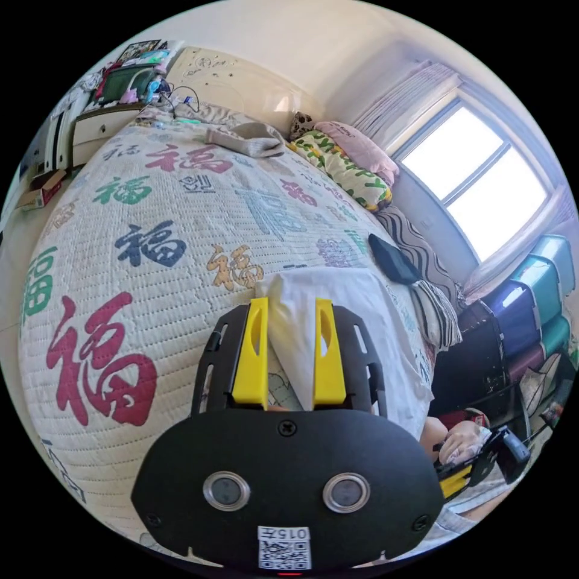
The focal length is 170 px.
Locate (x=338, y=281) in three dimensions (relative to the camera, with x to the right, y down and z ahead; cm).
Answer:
(7.4, -2.1, 26.6)

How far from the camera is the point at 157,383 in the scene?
0.335ft

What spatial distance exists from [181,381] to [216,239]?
17.4cm

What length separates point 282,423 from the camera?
4.8 cm

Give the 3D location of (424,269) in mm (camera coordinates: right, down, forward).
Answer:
(1054, -201, 1089)

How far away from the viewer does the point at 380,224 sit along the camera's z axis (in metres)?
1.201

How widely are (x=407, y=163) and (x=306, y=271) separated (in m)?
2.254

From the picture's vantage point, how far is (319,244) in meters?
0.356

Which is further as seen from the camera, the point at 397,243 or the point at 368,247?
the point at 397,243

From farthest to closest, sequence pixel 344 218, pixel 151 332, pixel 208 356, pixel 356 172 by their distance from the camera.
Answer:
pixel 356 172
pixel 344 218
pixel 151 332
pixel 208 356

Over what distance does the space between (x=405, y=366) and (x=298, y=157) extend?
125.3 centimetres

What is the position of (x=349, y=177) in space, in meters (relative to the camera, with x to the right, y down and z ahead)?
(0.441, -0.906, 1.070)

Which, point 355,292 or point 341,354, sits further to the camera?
point 355,292

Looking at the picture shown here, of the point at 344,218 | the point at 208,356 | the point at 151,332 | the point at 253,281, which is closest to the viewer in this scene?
the point at 208,356

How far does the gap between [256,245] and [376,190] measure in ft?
4.186

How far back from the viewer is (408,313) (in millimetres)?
490

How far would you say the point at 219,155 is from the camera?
1.167 ft

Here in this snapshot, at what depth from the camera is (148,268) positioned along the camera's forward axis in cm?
13.9

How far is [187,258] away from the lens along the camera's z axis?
0.171 metres

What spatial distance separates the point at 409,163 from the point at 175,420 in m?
2.479

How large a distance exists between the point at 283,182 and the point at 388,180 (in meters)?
1.288

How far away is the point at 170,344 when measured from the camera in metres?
0.124

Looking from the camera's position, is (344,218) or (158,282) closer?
(158,282)
